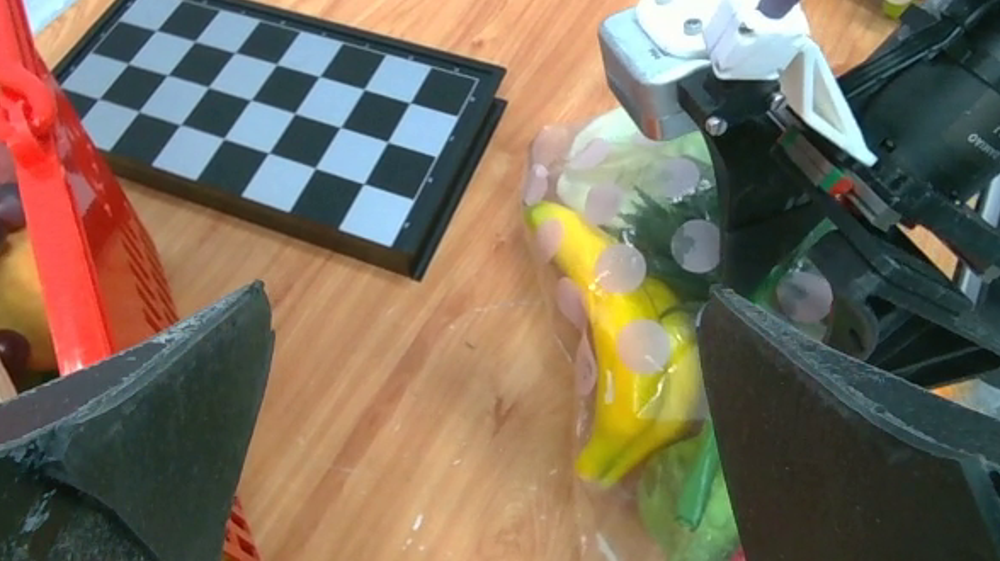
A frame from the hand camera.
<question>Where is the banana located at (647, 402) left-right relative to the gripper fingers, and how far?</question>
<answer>Right: 7.5 cm.</answer>
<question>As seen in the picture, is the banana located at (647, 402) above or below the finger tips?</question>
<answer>Below.</answer>
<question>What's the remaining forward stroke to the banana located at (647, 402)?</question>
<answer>7.2 cm.</answer>
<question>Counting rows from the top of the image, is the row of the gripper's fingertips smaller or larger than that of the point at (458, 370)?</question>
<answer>Smaller.</answer>
